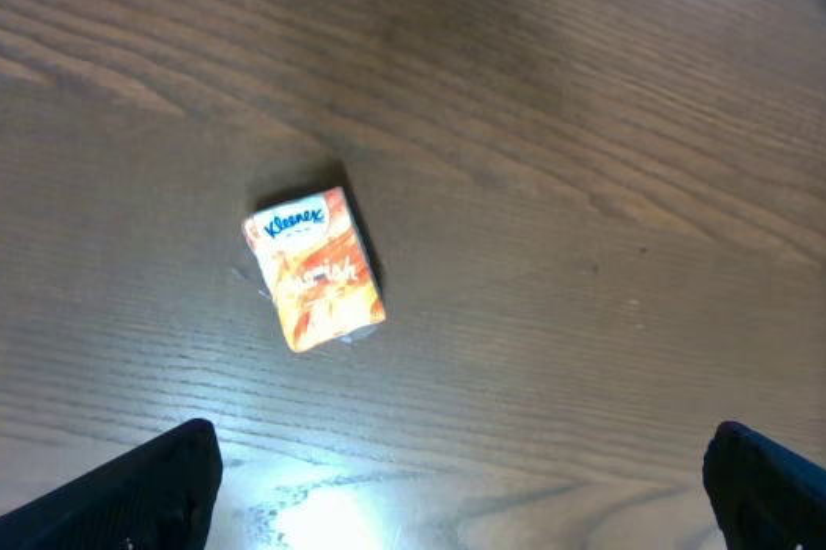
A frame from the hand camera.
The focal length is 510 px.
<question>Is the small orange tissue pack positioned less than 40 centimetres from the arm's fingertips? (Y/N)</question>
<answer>Y</answer>
